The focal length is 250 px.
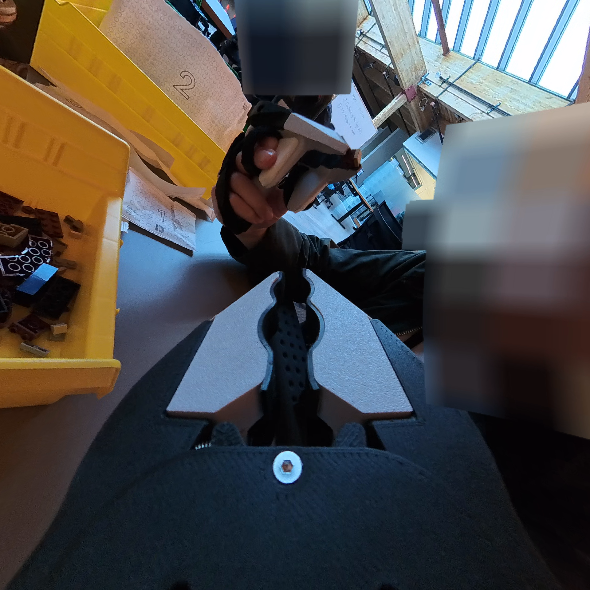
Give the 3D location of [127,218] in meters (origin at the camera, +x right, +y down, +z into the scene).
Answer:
(-0.205, -0.094, 0.303)

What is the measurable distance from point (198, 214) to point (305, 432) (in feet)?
1.262

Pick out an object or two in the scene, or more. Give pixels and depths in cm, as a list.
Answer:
- numbered paper bag (178, 73): 43.7 cm
- grey table (166, 287): 30.2 cm
- brown brick (355, 158): 17.4 cm
- yellow bin (105, 287): 19.7 cm

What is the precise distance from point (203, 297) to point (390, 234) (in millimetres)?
1712

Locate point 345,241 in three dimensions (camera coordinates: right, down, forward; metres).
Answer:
(0.432, -0.462, 2.131)

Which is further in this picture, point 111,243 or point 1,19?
point 1,19

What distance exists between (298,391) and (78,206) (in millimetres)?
334

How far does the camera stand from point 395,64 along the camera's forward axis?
488.3cm

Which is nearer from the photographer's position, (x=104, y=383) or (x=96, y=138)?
(x=104, y=383)

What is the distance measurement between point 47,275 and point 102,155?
11.8 cm

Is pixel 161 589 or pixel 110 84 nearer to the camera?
pixel 161 589

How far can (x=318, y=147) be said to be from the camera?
0.604ft

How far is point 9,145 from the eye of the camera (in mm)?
197

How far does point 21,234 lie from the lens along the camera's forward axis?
7.66 inches

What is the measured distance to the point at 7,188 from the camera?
216mm

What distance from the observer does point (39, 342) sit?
0.188 metres

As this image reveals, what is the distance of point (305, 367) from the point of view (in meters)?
0.398

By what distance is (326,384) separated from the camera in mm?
71
